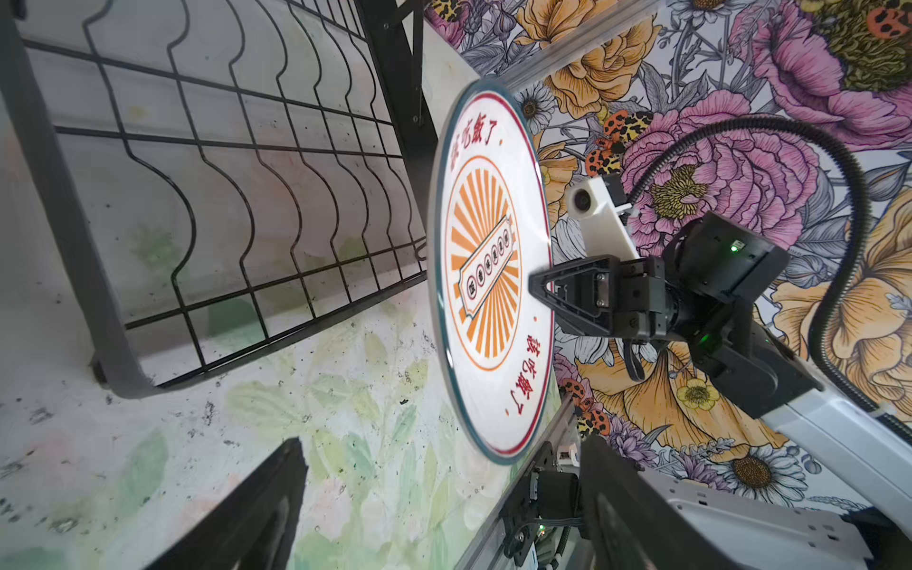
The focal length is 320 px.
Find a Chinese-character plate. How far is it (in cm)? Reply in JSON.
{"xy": [489, 236], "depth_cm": 19.7}
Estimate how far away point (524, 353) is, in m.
0.230
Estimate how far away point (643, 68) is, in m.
0.662
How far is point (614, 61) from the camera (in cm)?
69.1
